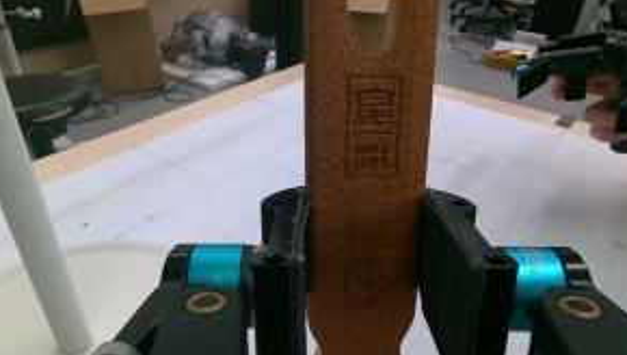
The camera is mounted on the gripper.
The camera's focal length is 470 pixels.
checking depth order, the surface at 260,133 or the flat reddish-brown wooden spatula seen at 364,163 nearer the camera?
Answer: Going with the flat reddish-brown wooden spatula seen at 364,163.
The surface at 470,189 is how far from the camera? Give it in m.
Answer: It's roughly 0.494m from the lens.
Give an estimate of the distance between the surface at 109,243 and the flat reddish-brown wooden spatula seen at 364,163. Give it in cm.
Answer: Approximately 33.2cm.
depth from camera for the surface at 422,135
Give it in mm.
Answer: I'd say 95mm.
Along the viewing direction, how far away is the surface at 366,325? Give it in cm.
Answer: Close to 9.9cm.
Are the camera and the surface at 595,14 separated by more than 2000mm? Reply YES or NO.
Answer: YES
